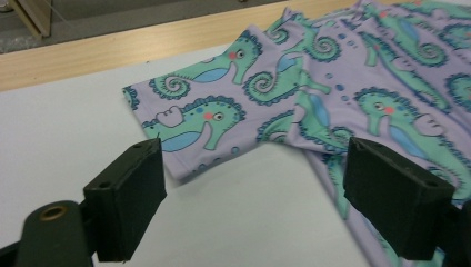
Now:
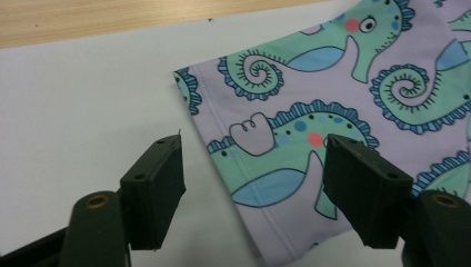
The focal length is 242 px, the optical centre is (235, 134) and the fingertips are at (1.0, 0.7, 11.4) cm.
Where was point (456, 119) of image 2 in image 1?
[288, 95]
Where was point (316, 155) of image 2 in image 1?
[208, 123]
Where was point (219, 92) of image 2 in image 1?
[150, 97]
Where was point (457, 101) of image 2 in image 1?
[290, 87]
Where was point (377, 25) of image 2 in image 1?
[245, 53]
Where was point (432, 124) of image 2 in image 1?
[275, 99]
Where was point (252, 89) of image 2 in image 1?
[171, 94]
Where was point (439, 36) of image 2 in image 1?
[276, 54]
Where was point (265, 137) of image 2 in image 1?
[177, 117]
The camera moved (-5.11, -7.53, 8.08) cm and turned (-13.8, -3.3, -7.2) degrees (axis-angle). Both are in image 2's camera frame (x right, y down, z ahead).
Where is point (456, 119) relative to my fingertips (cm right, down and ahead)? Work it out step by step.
Same point in image 1: (288, 95)
Lens distortion: small
Without the rotation = (288, 95) rotated by (13.8, 3.3, 7.2) degrees = (316, 39)
Shift in x = 316 − 456 = -140 px
Pixels from centre = 316 − 235 = 81 px
Depth = (focal length × move right − pixels from centre × move ahead) / shift = (242 × (-5.11) − 81 × 8.08) / (-140) = (-1236.62 − 654.48) / (-140) = -1891.1 / (-140) = 13.5 cm
Right of the camera ≈ 12.5 cm
Down from the camera ≈ -0.8 cm
Offset = (right, down, depth) − fingertips = (12.5, -0.8, 13.5) − (1.0, 0.7, 11.4) = (11.5, -1.5, 2.1) cm
Would the fingertips close on that exact spot? no
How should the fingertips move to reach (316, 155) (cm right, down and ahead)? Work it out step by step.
Same point in image 1: (208, 123)
Lens distortion: small
Without the rotation = (208, 123) rotated by (13.8, 3.3, 7.2) degrees = (227, 60)
Shift in y = 60 − 155 = -95 px
Pixels from centre = 60 − 134 = -74 px
Depth = (focal length × move down − pixels from centre × move ahead) / shift = (242 × (-7.53) − (-74) × 8.08) / (-95) = (-1822.26 − (-597.92)) / (-95) = -1224.34 / (-95) = 12.9 cm
Right of the camera = (x − centre x) × depth / focal length = (316 − 235) × 12.9 / 242 = 4.3 cm
Down from the camera = (y − centre y) × depth / focal length = (155 − 134) × 12.9 / 242 = 1.1 cm
Offset = (right, down, depth) − fingertips = (4.3, 1.1, 12.9) − (1.0, 0.7, 11.4) = (3.3, 0.4, 1.5) cm
Would the fingertips close on that exact spot? maybe
